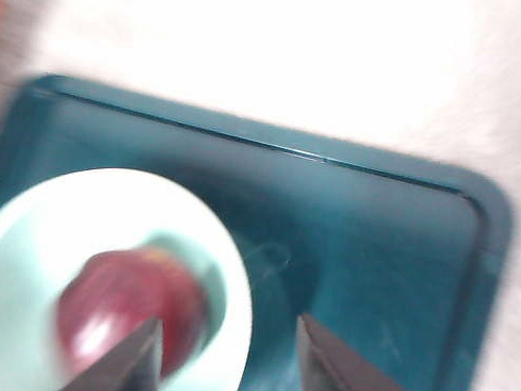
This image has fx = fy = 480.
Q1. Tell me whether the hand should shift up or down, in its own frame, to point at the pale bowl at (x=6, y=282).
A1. down

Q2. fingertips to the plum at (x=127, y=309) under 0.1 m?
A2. yes

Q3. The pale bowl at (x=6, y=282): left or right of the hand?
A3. left

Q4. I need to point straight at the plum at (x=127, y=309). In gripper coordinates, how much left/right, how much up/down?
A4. 1.5 in left; 0.9 in down

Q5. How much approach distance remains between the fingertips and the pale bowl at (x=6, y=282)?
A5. 3.2 in

